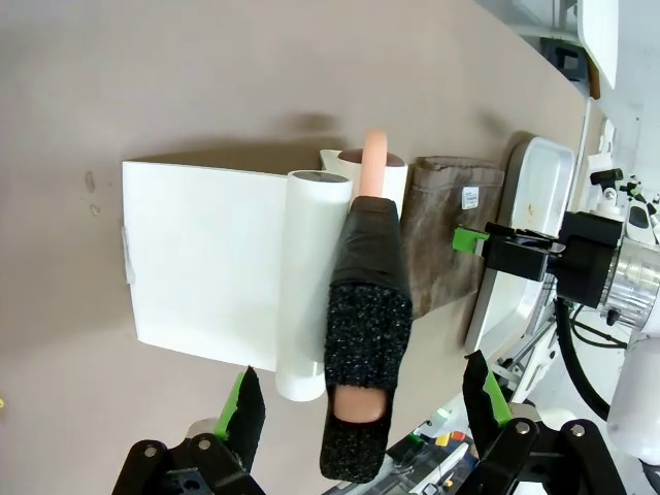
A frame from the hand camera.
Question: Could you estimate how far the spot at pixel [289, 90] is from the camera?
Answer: That's 20.7 cm.

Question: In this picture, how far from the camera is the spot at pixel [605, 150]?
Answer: 172.5 cm.

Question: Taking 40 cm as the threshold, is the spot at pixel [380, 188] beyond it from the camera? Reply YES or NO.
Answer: NO

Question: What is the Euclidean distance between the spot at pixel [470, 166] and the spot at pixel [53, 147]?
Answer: 35.0 cm or so.

